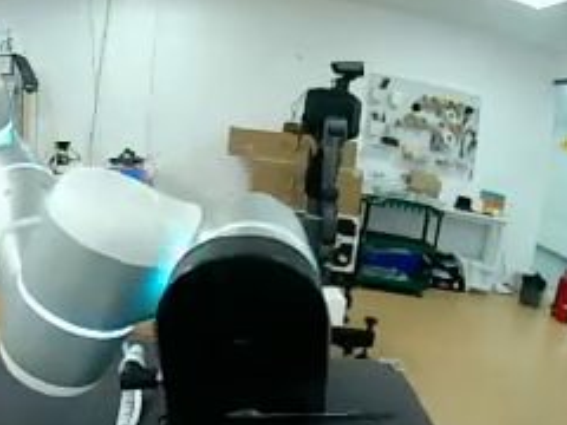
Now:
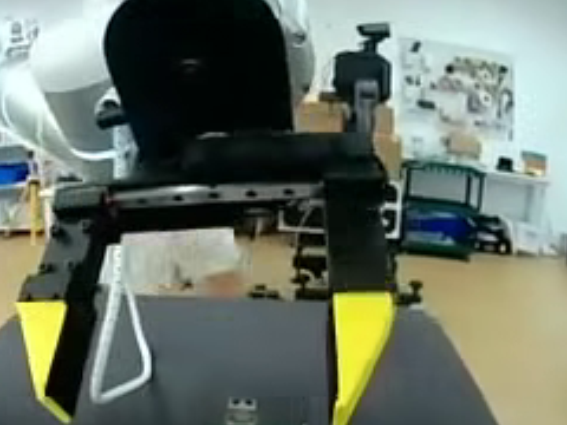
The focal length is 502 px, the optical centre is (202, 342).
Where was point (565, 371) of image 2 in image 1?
[515, 409]
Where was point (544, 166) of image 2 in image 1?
[502, 206]
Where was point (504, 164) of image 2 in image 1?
[462, 203]
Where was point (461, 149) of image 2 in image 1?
[422, 187]
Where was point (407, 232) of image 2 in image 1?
[362, 266]
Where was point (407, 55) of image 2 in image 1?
[375, 91]
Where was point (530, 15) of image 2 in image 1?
[500, 58]
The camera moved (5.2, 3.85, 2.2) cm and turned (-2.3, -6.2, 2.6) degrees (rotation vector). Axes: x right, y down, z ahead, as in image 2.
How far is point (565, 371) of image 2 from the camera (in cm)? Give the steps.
In image 1: (515, 409)
Lens distortion: too large to triangulate
Depth by eye ≈ 197.1 cm
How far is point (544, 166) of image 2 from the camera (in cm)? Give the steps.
In image 1: (502, 206)
Lens distortion: too large to triangulate
Depth by eye ≈ 367.9 cm
